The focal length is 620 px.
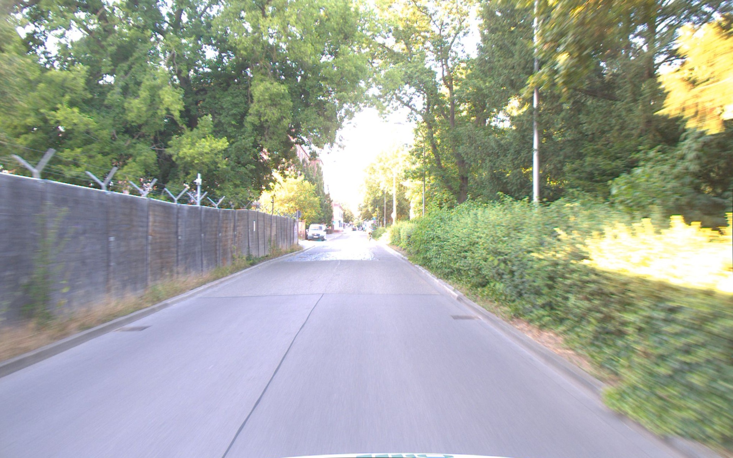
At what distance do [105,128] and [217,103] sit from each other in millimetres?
5514

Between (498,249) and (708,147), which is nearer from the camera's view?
(498,249)

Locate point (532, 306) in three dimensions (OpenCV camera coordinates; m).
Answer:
(2.47, 1.20, 9.49)

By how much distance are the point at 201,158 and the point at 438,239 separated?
8282 millimetres

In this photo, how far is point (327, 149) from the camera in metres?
29.5

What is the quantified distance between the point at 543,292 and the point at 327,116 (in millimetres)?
17027

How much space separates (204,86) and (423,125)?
15907mm

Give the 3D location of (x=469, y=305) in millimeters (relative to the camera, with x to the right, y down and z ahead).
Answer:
(1962, 1550, 12538)

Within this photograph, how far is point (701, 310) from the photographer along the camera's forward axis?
4378mm

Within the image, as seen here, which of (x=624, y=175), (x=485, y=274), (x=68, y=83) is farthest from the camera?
(x=68, y=83)

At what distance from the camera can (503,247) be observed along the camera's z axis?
36.6ft

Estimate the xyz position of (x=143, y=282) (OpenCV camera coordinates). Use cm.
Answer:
(-498, 118, 1339)

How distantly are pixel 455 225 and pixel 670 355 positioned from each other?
1195 cm

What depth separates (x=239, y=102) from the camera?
25.3 metres

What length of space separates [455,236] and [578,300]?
8.85 meters

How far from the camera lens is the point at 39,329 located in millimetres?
8530

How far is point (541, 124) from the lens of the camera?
52.4 feet

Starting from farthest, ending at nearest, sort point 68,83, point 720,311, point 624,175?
point 68,83 > point 624,175 > point 720,311

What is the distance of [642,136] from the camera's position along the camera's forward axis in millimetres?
14861

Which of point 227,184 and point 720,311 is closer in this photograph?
point 720,311

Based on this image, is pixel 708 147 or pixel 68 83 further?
pixel 68 83

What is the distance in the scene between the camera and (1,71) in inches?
516

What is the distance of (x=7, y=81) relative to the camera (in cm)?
1329
